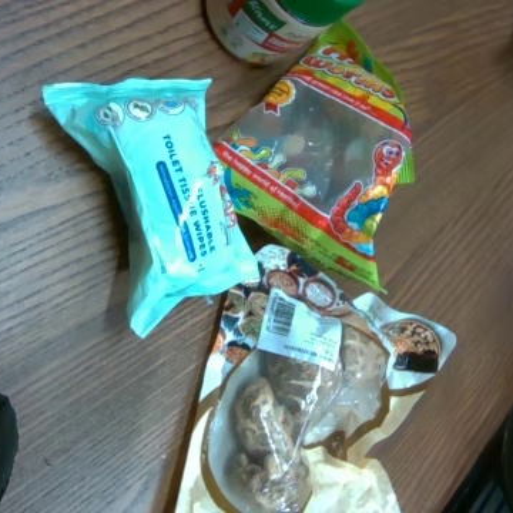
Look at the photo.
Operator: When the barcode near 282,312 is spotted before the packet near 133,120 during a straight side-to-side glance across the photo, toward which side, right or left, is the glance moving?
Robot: left
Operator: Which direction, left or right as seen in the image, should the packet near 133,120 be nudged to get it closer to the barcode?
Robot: right
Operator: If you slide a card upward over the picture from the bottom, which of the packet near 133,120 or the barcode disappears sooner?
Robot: the barcode
